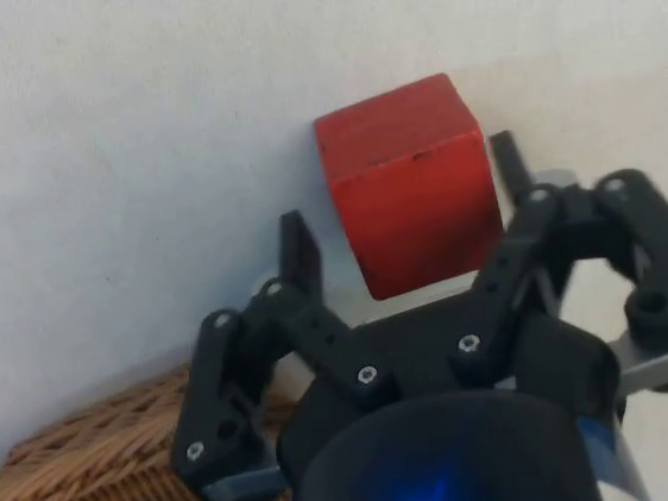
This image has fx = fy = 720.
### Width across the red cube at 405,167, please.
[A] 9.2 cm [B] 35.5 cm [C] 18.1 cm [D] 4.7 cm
[D] 4.7 cm

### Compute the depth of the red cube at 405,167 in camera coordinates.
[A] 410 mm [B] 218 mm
[B] 218 mm

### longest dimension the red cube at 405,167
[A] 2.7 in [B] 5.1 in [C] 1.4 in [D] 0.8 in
[A] 2.7 in

